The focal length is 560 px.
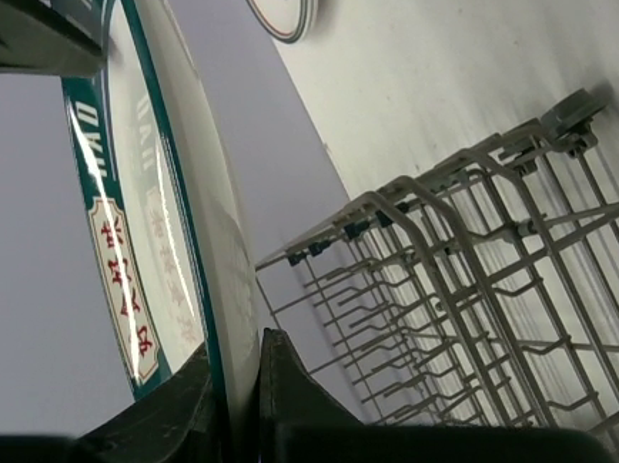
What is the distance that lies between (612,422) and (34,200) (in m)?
0.63

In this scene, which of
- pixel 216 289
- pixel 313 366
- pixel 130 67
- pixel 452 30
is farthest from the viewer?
pixel 313 366

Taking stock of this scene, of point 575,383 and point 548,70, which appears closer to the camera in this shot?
point 548,70

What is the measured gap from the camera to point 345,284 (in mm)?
709

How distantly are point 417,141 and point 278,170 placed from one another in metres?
0.24

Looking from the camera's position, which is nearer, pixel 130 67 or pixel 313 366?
pixel 130 67

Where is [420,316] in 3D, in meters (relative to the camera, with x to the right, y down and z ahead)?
(0.123, 0.097, 0.631)

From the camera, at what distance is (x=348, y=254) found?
2.343 feet

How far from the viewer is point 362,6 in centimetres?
51.6

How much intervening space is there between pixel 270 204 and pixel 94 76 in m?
0.51

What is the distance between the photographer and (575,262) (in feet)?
1.29

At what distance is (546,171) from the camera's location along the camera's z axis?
36.5cm

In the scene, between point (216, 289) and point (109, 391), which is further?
point (109, 391)

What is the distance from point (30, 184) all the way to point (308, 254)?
346 mm

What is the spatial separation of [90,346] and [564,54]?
559 mm

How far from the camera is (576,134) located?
312mm

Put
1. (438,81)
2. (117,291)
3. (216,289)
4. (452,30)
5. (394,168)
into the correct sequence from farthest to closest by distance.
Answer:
(394,168) → (438,81) → (452,30) → (117,291) → (216,289)

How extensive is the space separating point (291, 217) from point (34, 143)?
32.8 cm

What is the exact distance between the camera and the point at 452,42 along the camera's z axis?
42.2cm

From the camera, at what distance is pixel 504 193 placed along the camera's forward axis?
438mm

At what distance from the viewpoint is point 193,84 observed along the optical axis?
115 mm

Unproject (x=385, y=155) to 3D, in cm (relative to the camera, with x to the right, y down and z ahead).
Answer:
(7.8, -7.7, 59.5)

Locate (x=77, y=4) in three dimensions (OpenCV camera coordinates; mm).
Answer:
(-77, -75, 186)
